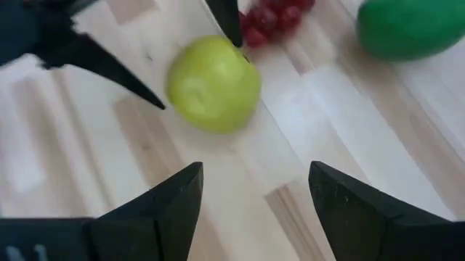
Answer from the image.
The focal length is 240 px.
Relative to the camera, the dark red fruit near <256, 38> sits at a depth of 0.214 meters.
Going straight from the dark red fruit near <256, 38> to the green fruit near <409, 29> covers 0.119 meters.
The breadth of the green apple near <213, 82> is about 0.071 meters.
